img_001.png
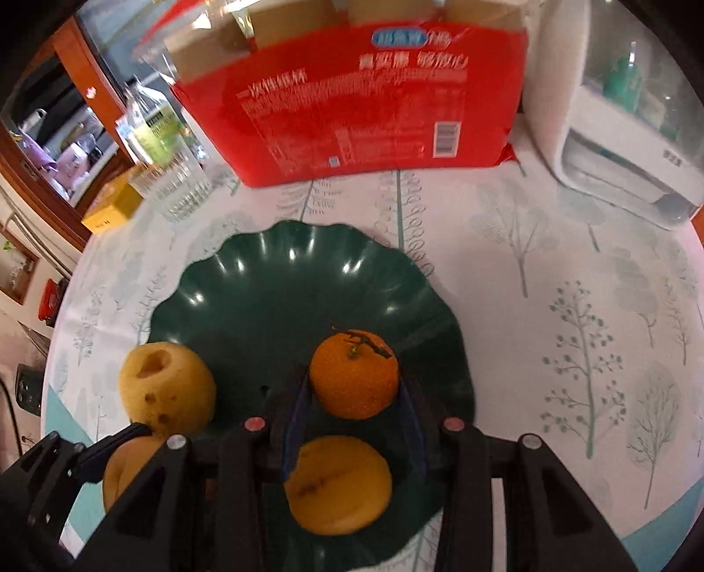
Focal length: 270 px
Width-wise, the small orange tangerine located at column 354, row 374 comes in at 0.04 meters.
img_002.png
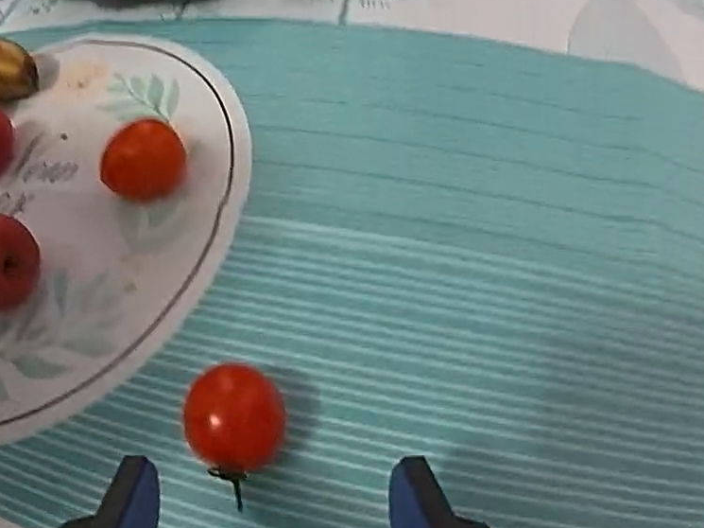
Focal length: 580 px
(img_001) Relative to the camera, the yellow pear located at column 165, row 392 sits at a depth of 0.12 meters.
